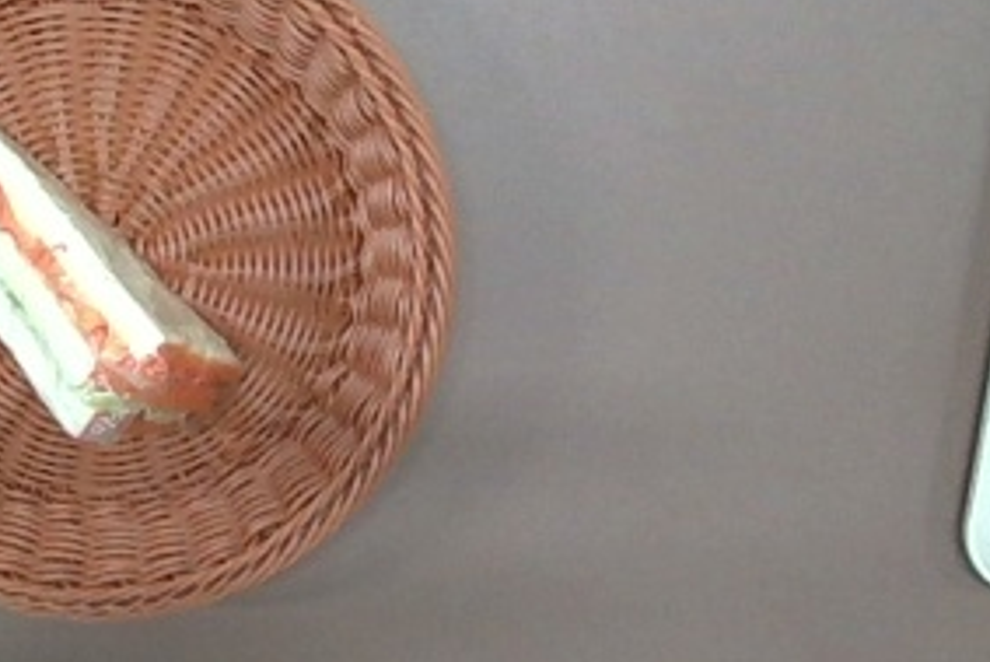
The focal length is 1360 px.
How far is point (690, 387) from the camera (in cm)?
61.1
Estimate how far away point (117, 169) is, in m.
0.563
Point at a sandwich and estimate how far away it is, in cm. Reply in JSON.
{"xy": [75, 281], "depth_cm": 49.5}
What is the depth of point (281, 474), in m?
0.592
